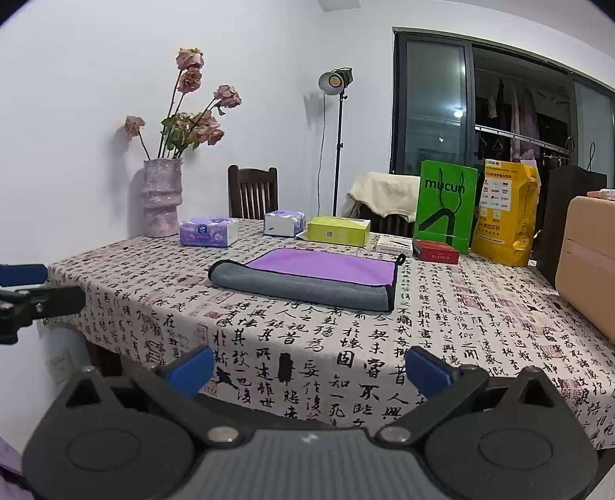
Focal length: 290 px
Q1. Which is nearer in depth, the point at column 293, row 369 or the point at column 394, row 108?
A1. The point at column 293, row 369 is nearer the lens.

Q2. What's the as-the-crow-flies distance from the point at column 293, row 369 to the point at column 371, row 302? Round it.
A2. It's about 0.15 meters.

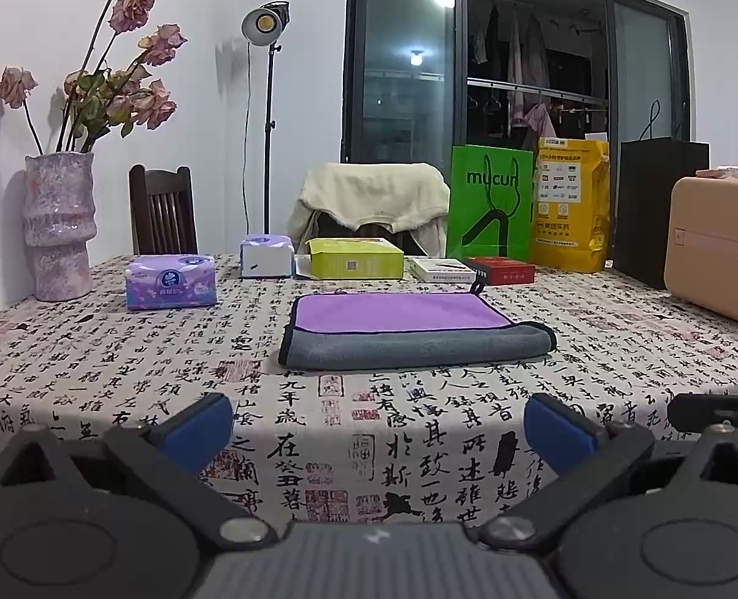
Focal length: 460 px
Q3. Which is nearer in depth, the point at column 627, row 93 or the point at column 354, row 267?
A3. The point at column 354, row 267 is nearer the lens.

Q4. What's the as-the-crow-flies distance from the point at column 481, row 45 to the point at column 291, row 53? Round it.
A4. It's about 2.03 meters.

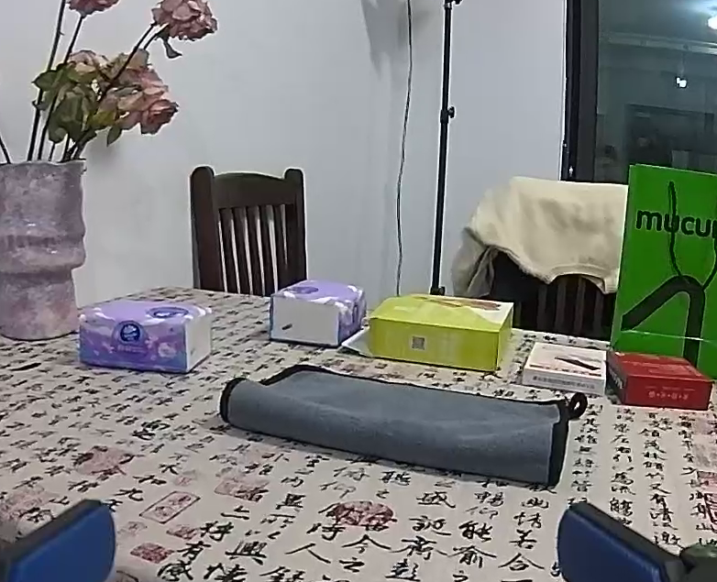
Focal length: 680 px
Q5. Which is nearer in depth, the point at column 447, row 157 or the point at column 695, row 386?
A5. The point at column 695, row 386 is nearer the lens.

Q6. What's the as-the-crow-flies distance from the point at column 586, row 11 to the point at column 695, row 386? Round it.
A6. It's about 1.96 meters.

